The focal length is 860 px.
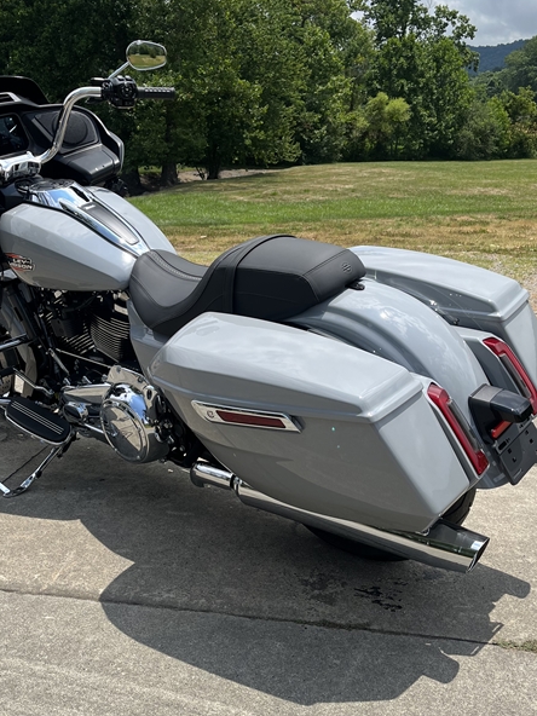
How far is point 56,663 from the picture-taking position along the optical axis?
2.55 metres

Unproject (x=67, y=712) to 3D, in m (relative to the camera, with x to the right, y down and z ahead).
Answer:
(-0.55, 0.97, 2.34)

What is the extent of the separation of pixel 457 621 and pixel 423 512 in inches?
23.8

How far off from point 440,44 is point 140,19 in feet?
95.2

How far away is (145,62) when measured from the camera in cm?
382

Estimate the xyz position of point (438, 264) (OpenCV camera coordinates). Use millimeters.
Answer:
(645, -357, 3290)

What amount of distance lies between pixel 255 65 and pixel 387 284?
25.2 meters

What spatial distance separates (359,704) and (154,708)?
0.56 meters

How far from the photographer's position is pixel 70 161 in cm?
400

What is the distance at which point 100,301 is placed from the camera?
11.5ft

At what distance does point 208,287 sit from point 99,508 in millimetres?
1170

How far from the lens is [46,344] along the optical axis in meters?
3.79

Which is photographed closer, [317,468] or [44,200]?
[317,468]

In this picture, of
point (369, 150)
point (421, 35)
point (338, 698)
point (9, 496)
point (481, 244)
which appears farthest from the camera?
point (421, 35)

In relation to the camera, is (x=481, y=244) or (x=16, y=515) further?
(x=481, y=244)

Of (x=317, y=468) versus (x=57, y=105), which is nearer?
(x=317, y=468)

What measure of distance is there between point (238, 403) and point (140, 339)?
783mm

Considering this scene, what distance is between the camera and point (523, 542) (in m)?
3.26

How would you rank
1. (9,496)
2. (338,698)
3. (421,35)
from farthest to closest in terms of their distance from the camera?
(421,35), (9,496), (338,698)

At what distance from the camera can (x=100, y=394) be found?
11.3 feet

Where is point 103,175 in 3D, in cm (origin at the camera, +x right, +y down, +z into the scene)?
(-79, -87, 405)

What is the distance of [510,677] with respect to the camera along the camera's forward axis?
2493 mm

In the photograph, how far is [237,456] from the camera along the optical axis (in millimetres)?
2657
